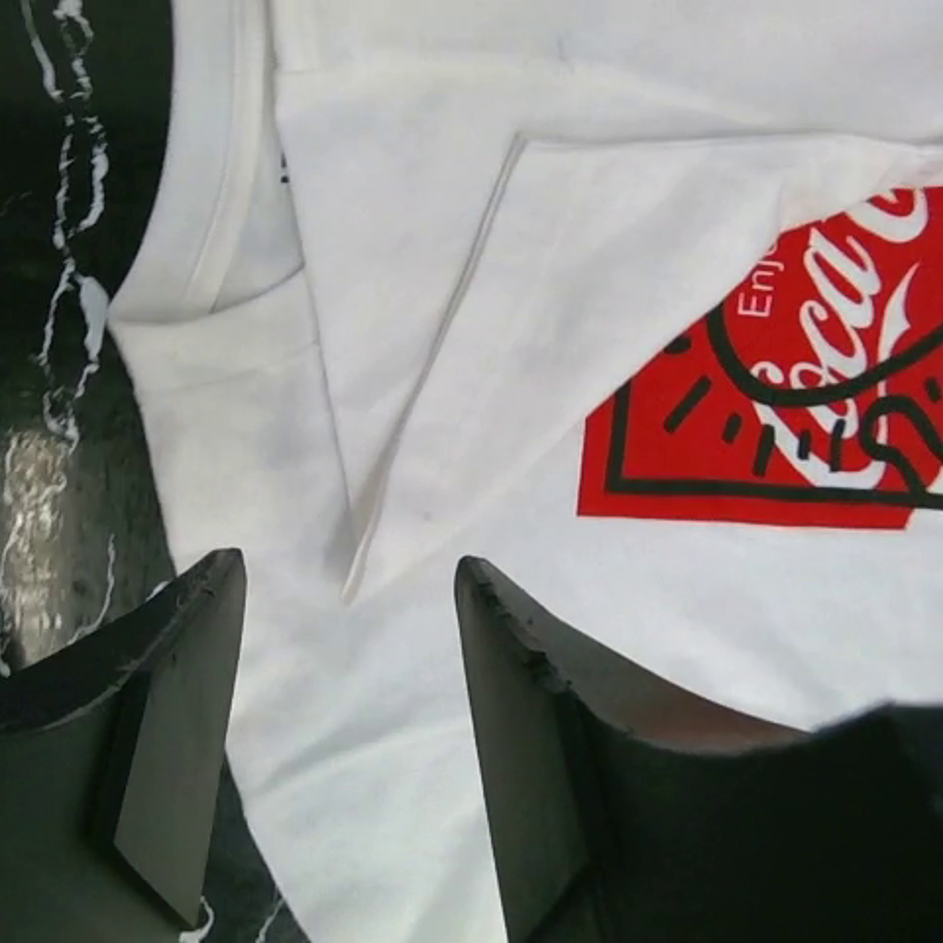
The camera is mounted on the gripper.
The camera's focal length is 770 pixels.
How far to the side of the end effector does the white cloth at (525, 211) lie (cm)? Positive means right.
=> 6.0
Distance from the jaw tips to the white cloth at (525, 211) along the approach axis (cm)?
=> 17.0
